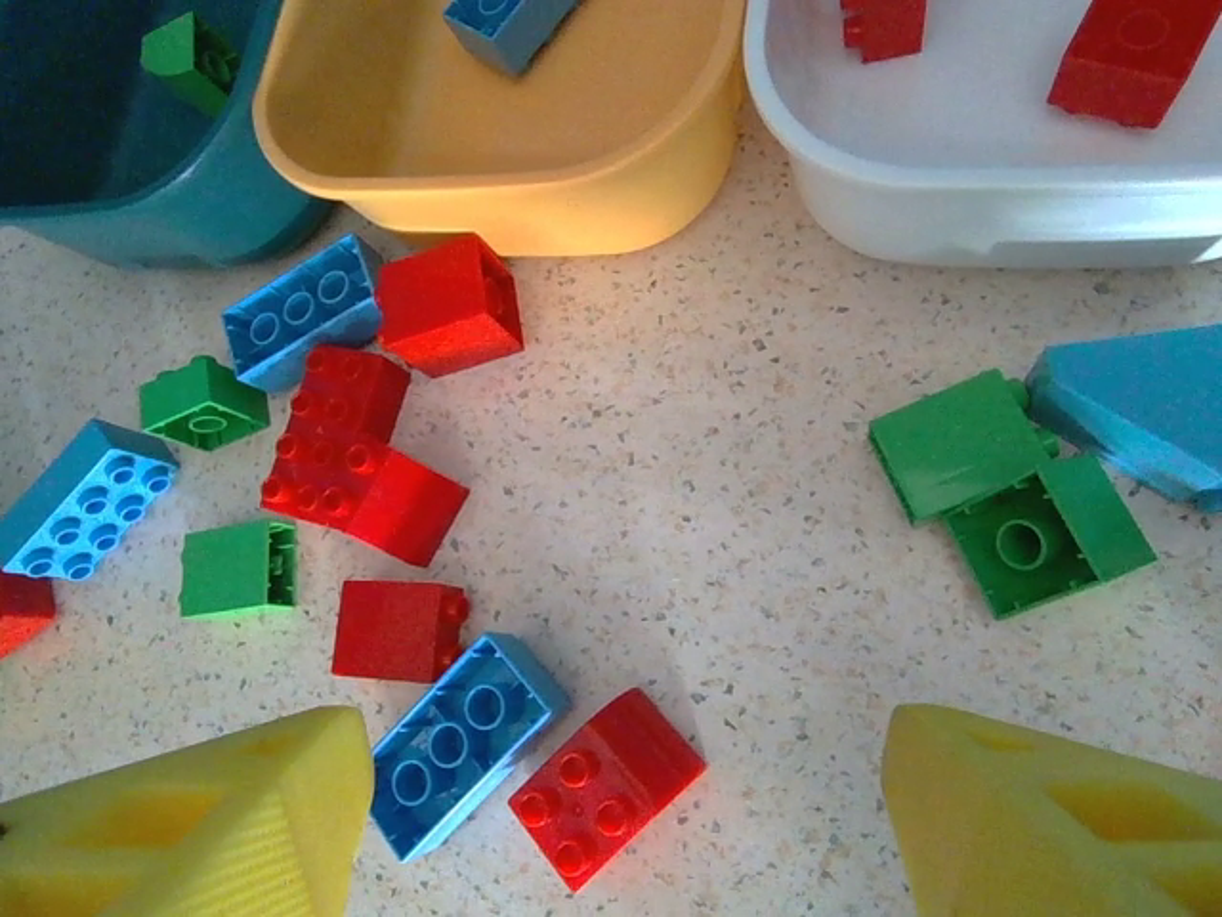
> A person stands across from the camera looking straight at it. To that person, is the red lego at pixel x=621, y=768 on the right or left side of the green brick at pixel x=197, y=405?
left
> To line the green brick at pixel x=197, y=405 up horizontally with the blue brick at pixel x=468, y=730 in the image, which way should it not slide, right or left?
left
